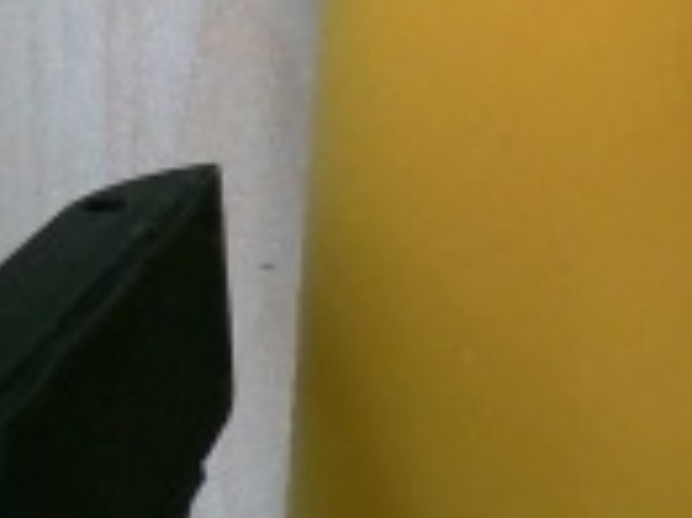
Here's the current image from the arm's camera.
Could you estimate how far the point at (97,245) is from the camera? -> Around 0.086 metres
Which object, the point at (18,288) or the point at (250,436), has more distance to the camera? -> The point at (250,436)
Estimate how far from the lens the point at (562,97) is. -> Around 0.098 metres
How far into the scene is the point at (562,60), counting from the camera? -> Around 0.098 metres
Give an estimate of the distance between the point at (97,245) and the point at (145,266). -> Around 0.004 metres
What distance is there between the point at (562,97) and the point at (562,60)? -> Around 0.003 metres
